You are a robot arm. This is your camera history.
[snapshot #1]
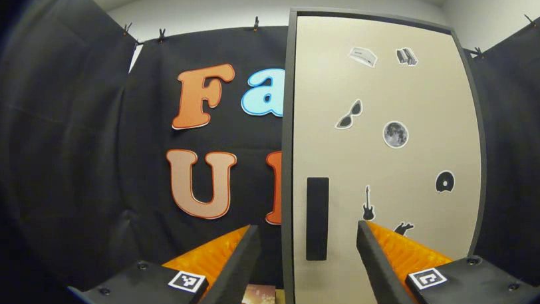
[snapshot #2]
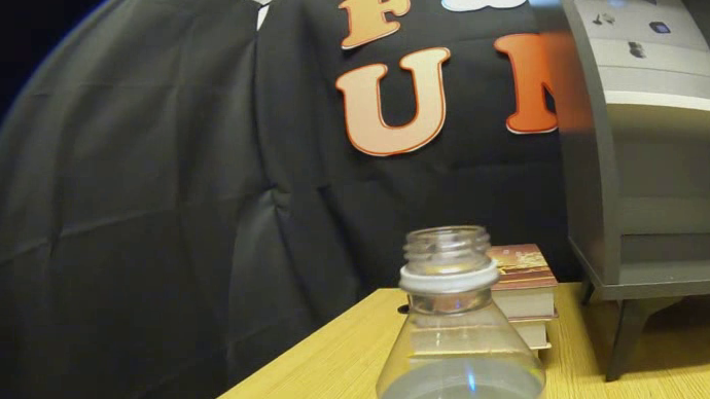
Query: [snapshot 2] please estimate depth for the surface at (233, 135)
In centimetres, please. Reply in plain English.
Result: Estimated at 88.9 centimetres.
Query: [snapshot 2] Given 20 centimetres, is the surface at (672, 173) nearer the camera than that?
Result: no
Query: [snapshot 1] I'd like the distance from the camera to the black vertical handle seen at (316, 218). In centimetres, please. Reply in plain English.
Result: It's roughly 27.2 centimetres from the lens.
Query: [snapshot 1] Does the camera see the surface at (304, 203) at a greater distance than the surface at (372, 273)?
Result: yes
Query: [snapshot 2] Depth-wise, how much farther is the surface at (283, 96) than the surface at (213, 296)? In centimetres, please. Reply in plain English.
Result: Just about 21.6 centimetres.
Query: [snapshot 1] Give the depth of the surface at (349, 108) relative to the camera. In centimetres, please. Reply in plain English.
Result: I'd estimate 30.1 centimetres.
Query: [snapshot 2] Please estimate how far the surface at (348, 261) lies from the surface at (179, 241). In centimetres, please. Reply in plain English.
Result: roughly 48.4 centimetres
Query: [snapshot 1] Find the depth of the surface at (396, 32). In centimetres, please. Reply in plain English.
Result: Maybe 29.0 centimetres.
